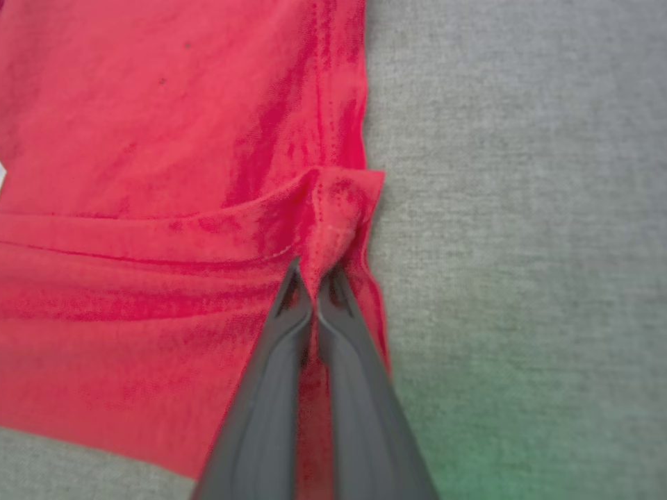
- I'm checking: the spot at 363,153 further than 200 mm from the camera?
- no
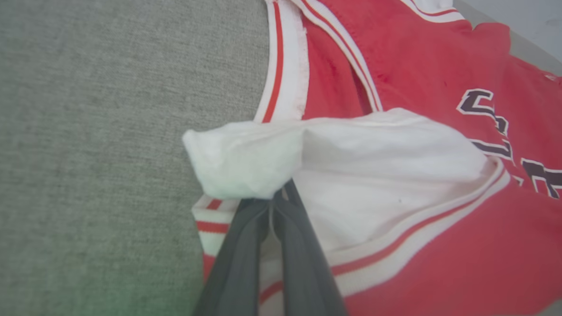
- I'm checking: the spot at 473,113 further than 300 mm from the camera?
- no
